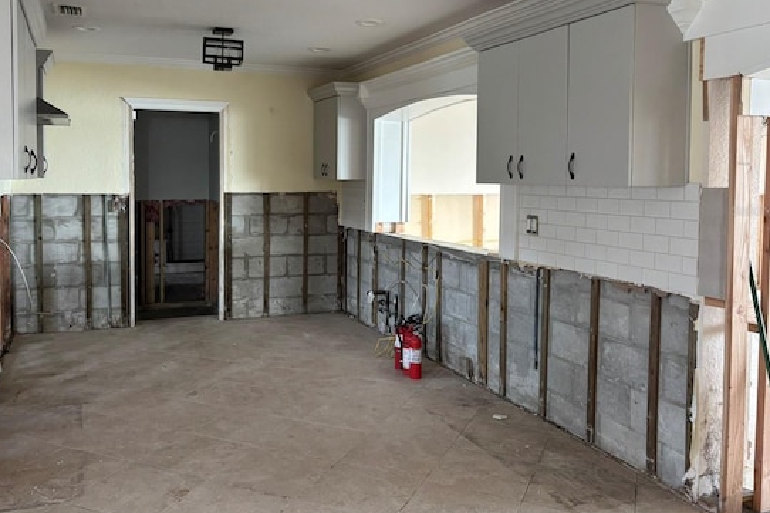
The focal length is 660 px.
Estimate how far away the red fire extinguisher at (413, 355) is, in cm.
507.0
